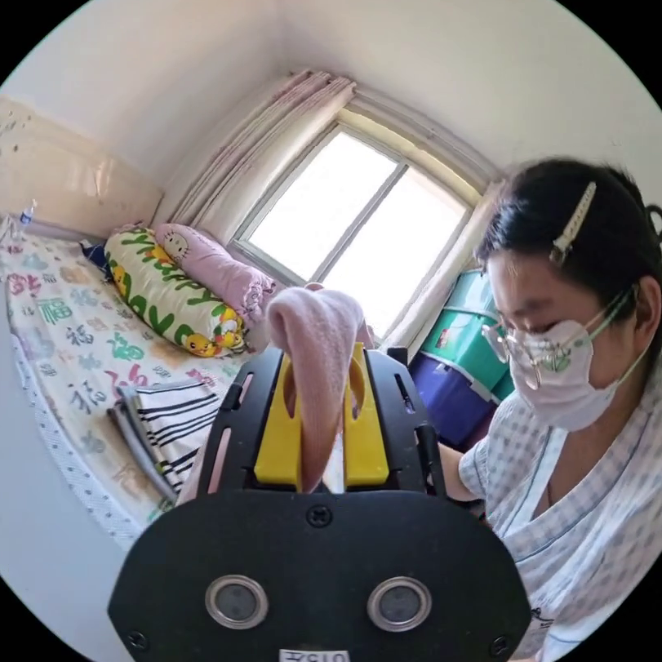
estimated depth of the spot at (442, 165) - 1.5 meters
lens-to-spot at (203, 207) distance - 1.3 meters
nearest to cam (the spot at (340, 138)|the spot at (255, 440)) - The spot at (255, 440)
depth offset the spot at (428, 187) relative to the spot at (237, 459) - 1.6 meters
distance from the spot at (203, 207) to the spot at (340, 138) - 1.3 meters
